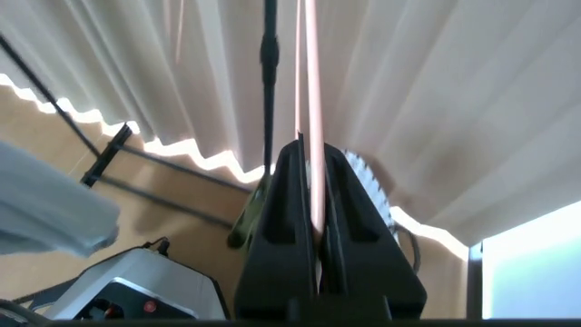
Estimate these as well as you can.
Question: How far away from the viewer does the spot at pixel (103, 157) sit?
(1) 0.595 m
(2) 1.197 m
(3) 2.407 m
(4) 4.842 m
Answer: 2

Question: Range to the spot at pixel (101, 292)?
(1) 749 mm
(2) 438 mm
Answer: 1

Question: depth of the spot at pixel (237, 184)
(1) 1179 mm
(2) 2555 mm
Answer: 1

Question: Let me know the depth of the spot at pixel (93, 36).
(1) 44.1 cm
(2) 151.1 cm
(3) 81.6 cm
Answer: 3

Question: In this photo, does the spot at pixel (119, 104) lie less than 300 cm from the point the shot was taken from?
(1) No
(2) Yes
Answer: 2

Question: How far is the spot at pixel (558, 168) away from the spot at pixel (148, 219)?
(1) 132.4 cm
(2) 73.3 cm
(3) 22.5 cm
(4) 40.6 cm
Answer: 1

